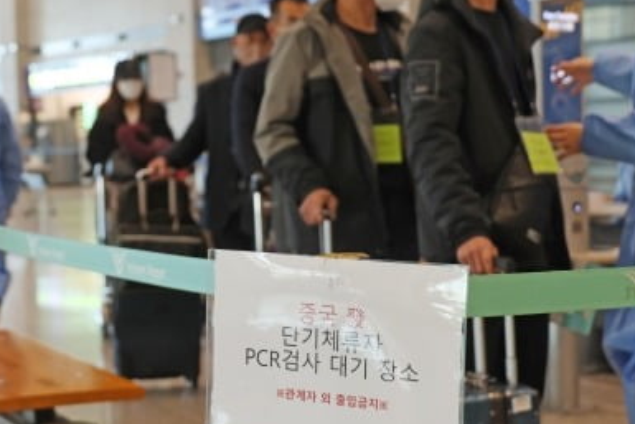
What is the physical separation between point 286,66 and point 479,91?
2.84ft

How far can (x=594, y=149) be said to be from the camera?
3.58 meters

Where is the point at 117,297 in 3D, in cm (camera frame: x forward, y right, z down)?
(576, -81, 35)

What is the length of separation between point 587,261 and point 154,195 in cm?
192

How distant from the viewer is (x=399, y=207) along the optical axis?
4300 mm

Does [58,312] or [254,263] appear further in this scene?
[58,312]

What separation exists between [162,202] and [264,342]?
14.4 ft

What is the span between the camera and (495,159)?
3493 millimetres

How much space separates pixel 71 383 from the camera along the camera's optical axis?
396 cm

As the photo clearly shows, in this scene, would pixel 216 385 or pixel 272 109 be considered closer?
pixel 216 385

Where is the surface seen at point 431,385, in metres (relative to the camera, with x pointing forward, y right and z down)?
(1.84, 0.15, 0.22)

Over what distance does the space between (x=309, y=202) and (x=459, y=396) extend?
7.19 ft

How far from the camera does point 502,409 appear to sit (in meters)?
3.05

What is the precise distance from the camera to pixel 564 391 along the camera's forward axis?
5.68 meters

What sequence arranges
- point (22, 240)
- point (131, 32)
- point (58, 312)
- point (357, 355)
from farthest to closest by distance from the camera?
1. point (131, 32)
2. point (58, 312)
3. point (22, 240)
4. point (357, 355)

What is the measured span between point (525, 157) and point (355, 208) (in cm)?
80

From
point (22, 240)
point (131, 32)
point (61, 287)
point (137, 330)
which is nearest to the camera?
point (22, 240)

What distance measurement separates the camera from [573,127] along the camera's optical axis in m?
3.57

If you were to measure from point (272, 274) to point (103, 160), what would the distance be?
18.9ft

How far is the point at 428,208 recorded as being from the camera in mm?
3446

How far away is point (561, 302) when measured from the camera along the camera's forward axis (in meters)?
2.13

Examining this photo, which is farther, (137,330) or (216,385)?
(137,330)

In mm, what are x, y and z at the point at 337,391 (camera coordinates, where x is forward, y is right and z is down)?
(1909, 27, 242)
